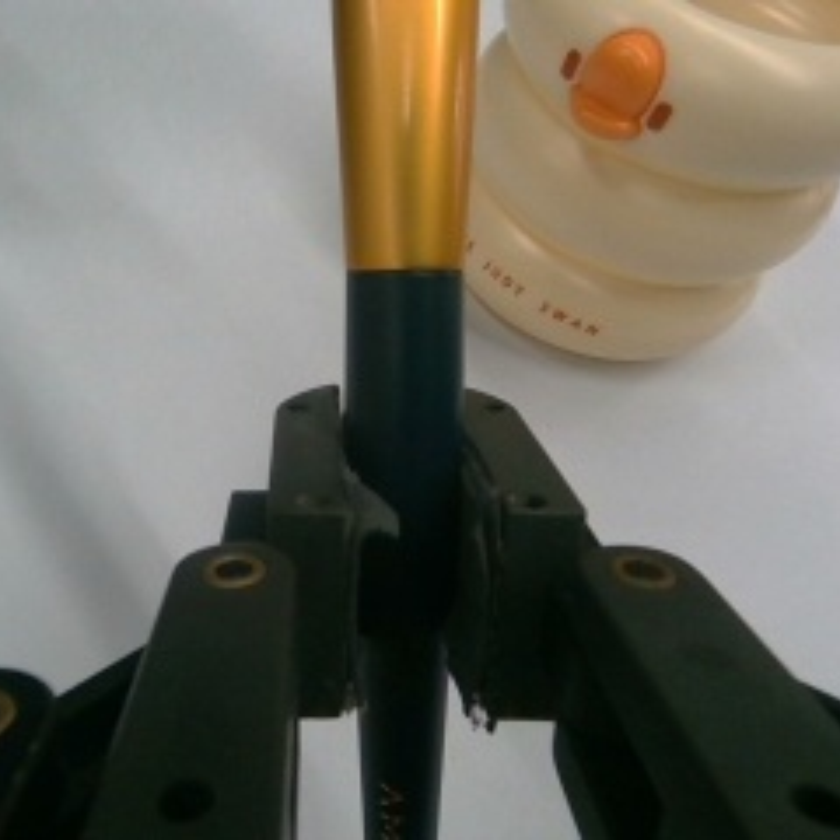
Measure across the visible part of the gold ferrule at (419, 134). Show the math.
Physical size ≈ 1.2 cm
Edge pixels: (341, 134), (470, 134)
Apparent size = 470 - 341 = 129 px
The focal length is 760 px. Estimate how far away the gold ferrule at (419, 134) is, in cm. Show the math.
Depth = focal length × physical size / apparent size = 760 × 1.2 / 129 = 7.1 cm
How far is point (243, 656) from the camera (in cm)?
5.7
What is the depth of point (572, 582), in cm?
6.8
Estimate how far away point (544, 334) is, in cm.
21.7
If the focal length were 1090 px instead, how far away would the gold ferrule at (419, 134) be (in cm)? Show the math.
Depth = focal length × physical size / apparent size = 1090 × 1.2 / 129 = 10.1 cm
